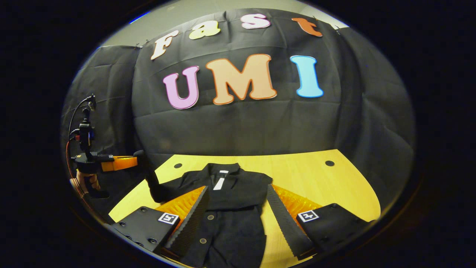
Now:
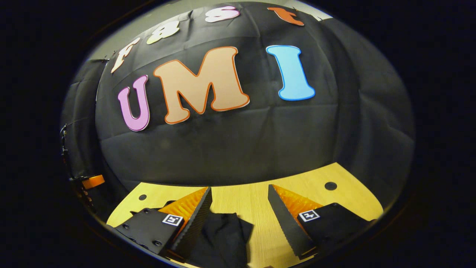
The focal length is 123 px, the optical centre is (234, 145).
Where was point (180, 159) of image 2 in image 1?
[219, 133]
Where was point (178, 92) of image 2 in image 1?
[226, 82]
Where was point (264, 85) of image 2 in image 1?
[287, 84]
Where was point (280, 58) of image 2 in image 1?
[300, 66]
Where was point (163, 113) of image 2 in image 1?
[211, 96]
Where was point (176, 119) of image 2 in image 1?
[222, 101]
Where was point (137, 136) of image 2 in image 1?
[180, 113]
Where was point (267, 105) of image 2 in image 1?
[288, 98]
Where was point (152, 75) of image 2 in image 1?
[204, 67]
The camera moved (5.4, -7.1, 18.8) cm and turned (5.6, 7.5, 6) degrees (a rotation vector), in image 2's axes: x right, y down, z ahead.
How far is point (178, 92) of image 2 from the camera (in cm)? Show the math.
Match in image 1: (226, 82)
Lens distortion: too large to triangulate
Depth by eye ≈ 38.9 cm
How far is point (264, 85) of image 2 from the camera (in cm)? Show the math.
Match in image 1: (287, 84)
Lens distortion: too large to triangulate
Depth by eye ≈ 37.3 cm
